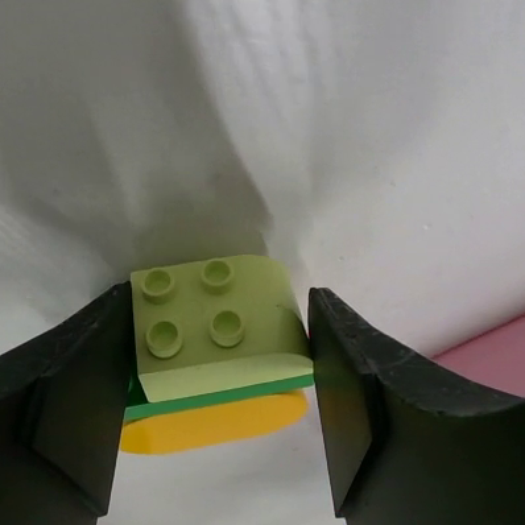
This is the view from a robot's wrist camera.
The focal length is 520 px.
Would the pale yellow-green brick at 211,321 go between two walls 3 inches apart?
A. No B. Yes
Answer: B
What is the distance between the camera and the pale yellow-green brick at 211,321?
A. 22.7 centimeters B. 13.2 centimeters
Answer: B
